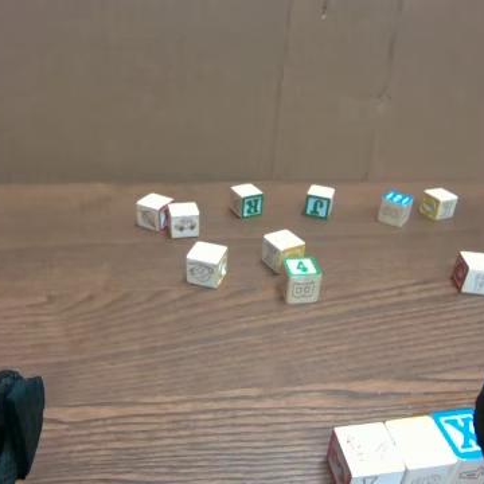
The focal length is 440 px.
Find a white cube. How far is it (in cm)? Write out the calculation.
Position in the image: (477, 270)
Edge pixels: (474, 294), (479, 254)
Size in the image = √((479 - 474)² + (294 - 254)²) = 40 px
True size ≈ 3.9 cm
Depth = focal length · true size / size in the image = 440 · 3.9 / 40 = 42.9 cm
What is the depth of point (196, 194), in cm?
58.3
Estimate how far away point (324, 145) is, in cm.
62.8
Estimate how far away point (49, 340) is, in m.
0.335
